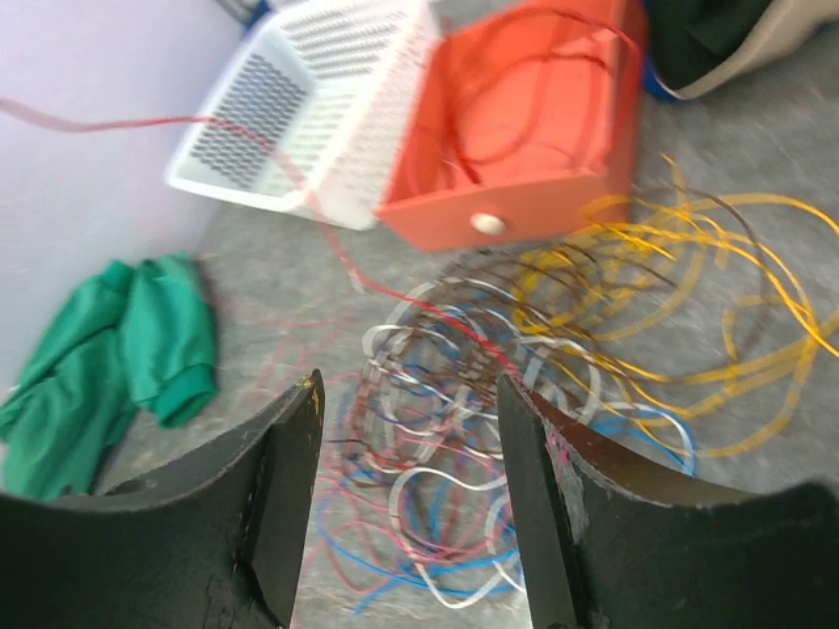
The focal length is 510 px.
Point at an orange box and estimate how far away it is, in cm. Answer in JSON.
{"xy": [522, 134], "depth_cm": 44.3}
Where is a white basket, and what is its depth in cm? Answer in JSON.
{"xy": [324, 77], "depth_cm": 69.1}
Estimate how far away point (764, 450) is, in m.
0.252
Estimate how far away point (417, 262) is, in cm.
45.8
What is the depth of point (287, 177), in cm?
66.5
